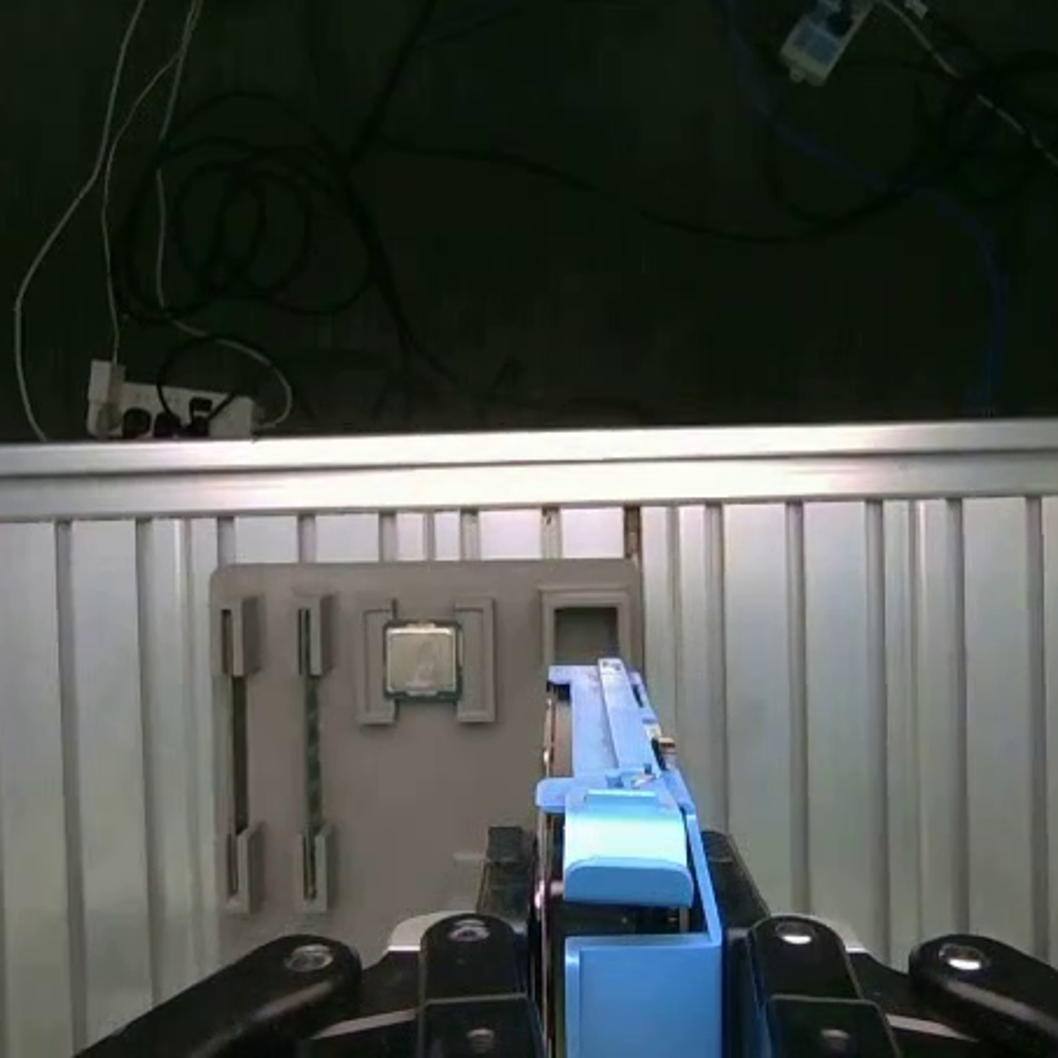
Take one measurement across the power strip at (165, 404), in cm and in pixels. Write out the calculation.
Actual span: about 21.8 cm
Edges: (89, 399), (255, 410)
Span in pixels = sqrt((255 - 89)^2 + (410 - 399)^2) = 166 px
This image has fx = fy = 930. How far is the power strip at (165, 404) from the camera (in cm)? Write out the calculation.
Distance = focal length * actual span / span in pixels = 930 * 21.8 / 166 = 122.1 cm
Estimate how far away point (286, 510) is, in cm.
45.1
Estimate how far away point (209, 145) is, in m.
1.270
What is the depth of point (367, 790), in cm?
44.3
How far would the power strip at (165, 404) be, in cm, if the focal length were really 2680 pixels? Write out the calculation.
Distance = focal length * actual span / span in pixels = 2680 * 21.8 / 166 = 352.0 cm
